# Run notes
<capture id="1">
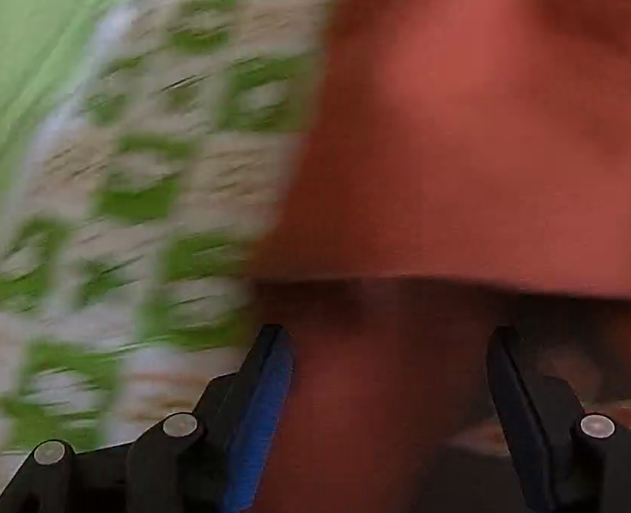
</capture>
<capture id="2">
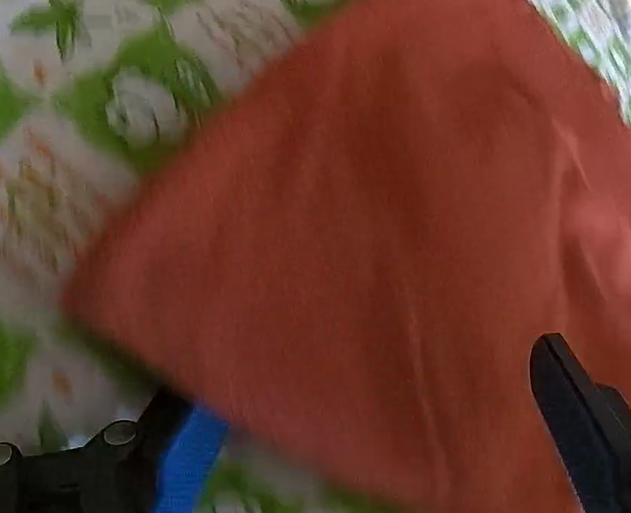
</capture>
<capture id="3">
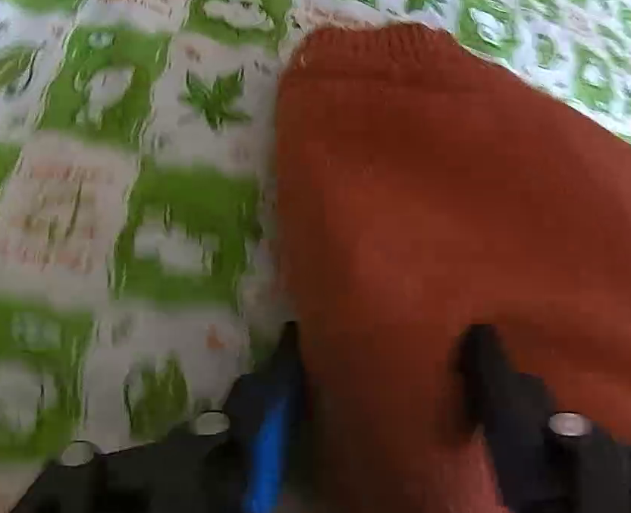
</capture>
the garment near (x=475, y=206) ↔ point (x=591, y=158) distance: 6 centimetres
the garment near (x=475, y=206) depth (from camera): 14 centimetres
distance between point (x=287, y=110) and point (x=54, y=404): 11 centimetres
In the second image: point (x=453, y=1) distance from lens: 20 centimetres
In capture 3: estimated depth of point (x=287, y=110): 14 centimetres
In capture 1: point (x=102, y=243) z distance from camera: 17 centimetres
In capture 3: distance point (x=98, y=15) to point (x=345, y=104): 10 centimetres
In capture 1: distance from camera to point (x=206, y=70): 21 centimetres
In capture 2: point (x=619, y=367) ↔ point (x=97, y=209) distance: 25 centimetres
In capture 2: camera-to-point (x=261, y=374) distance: 12 centimetres
